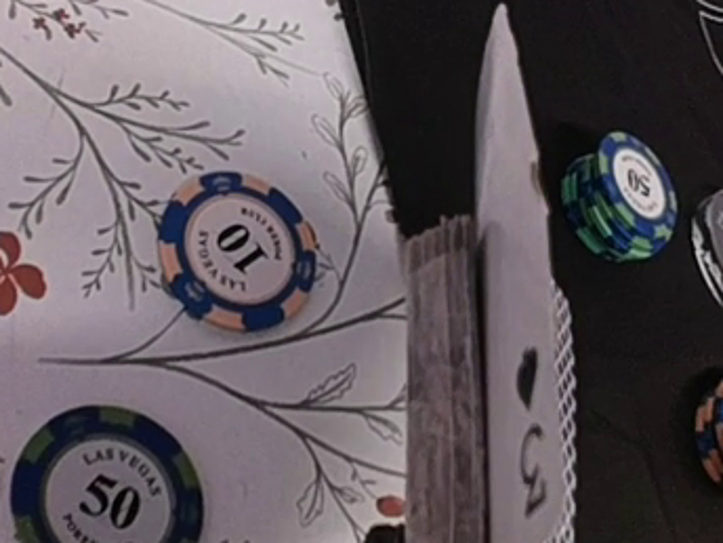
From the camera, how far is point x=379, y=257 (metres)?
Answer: about 0.192 metres
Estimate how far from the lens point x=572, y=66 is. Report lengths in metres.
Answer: about 0.264 metres
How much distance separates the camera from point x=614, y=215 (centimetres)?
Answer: about 22.0 centimetres
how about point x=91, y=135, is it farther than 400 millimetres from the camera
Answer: no
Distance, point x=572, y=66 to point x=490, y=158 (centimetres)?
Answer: about 19.5 centimetres
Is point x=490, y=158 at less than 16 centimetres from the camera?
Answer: yes
